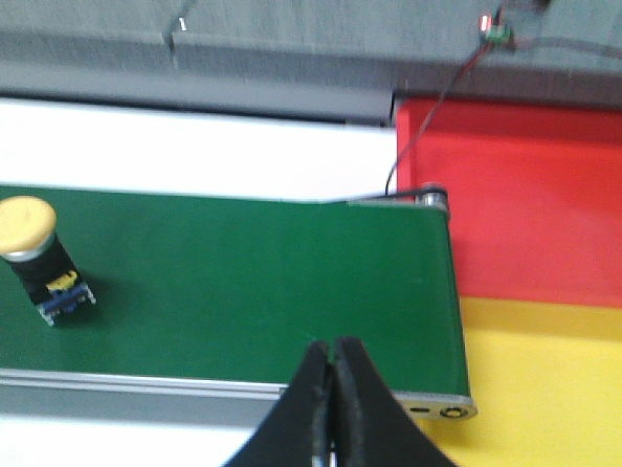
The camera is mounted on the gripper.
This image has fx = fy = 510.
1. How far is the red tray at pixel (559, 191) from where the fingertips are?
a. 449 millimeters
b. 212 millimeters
a.
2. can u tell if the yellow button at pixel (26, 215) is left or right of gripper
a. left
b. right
a.
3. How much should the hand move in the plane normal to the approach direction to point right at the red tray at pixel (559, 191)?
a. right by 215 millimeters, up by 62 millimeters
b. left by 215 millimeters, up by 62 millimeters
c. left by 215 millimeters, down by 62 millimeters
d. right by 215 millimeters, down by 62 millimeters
d.
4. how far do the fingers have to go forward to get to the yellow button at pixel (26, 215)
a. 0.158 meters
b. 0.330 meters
a.
